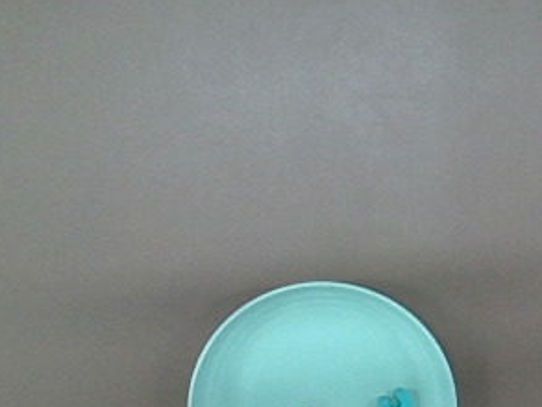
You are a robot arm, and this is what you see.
The camera is separated from the surface at (x=60, y=259) by 54.6 cm.
Looking through the camera, the surface at (x=400, y=84) is about 51.7 cm away.
The range from the camera to the surface at (x=8, y=145) is 54.5 cm.
